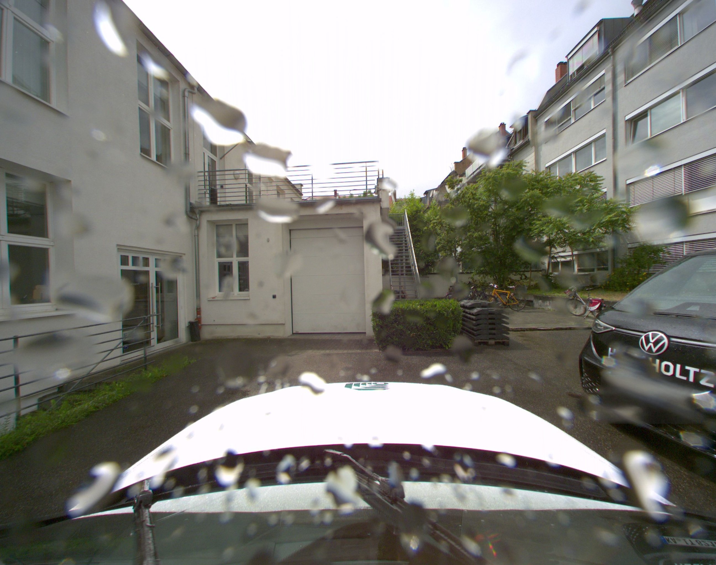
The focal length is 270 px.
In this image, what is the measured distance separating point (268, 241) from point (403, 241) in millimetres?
10085

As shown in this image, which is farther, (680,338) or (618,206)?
(618,206)

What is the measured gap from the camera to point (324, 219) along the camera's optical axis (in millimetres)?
8560

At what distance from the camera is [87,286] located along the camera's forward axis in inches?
206

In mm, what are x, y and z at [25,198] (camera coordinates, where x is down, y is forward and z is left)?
(-1468, 4813, 6070)

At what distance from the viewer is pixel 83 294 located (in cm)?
514

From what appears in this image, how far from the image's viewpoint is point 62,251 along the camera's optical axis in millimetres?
5052

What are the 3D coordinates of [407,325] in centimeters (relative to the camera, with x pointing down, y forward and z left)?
(95, 581, -97)

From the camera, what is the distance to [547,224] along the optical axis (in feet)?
37.3

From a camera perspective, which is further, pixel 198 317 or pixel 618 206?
pixel 618 206

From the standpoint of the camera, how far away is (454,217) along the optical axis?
1304 centimetres

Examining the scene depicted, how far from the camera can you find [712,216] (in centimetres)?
995

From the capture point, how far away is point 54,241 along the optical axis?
5.03 m

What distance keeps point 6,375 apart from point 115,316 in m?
1.81

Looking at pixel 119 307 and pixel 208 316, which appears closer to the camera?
pixel 119 307

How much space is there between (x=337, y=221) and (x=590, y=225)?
33.6ft

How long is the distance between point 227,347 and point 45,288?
3.95 metres

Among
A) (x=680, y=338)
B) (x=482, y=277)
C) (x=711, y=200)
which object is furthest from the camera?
(x=482, y=277)

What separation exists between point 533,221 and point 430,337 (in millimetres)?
9876

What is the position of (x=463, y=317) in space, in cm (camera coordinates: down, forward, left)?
(91, 685, -258)

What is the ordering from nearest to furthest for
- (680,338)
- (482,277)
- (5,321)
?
(680,338) → (5,321) → (482,277)

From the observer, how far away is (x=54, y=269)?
5572mm

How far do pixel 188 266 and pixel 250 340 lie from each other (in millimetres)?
2888
